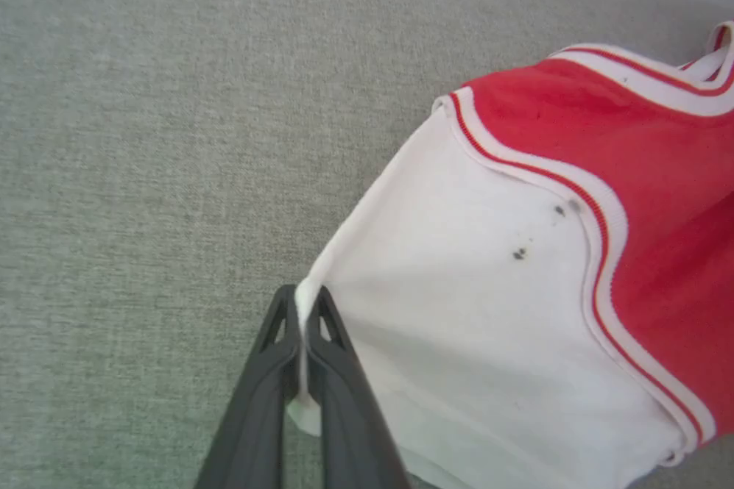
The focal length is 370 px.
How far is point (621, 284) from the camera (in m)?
0.125
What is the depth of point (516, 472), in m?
0.109
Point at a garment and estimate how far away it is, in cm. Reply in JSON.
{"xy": [551, 267], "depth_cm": 12.7}
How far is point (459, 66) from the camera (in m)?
0.167
